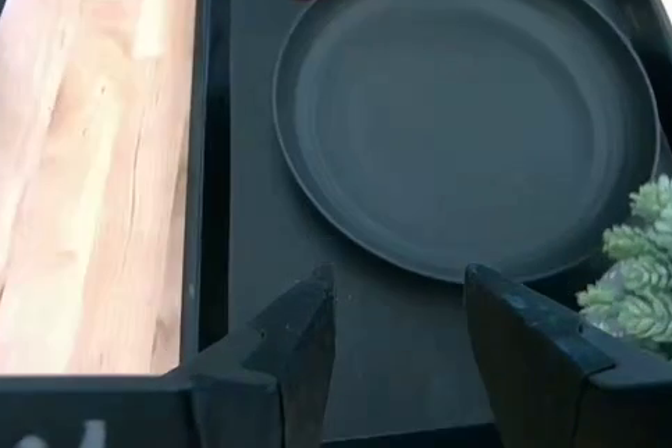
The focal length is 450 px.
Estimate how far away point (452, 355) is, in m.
0.266
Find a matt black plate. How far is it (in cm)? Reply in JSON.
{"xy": [468, 118], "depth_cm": 32.0}
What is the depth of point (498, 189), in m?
0.302
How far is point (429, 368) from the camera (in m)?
0.262
